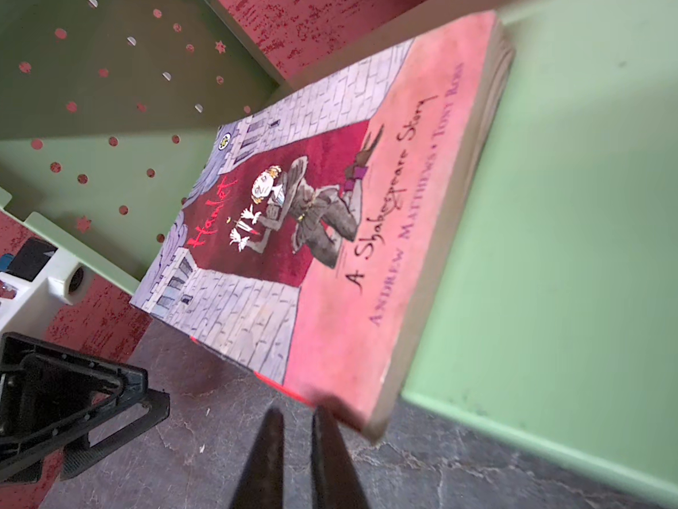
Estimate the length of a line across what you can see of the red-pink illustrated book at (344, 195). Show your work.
Real size ≈ 13.1 cm
Edge pixels: (254, 371), (429, 32)
Size in pixels = √((429 - 254)² + (371 - 32)²) = 382 px
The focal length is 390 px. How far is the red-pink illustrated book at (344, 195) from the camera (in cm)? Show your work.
Depth = focal length × real size / size in pixels = 390 × 13.1 / 382 = 13.4 cm
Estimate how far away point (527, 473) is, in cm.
16.8
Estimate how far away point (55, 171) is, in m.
0.232
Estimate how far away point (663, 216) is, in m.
0.075
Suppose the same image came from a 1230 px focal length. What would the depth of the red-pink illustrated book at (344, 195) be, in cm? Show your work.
Depth = focal length × real size / size in pixels = 1230 × 13.1 / 382 = 42.2 cm
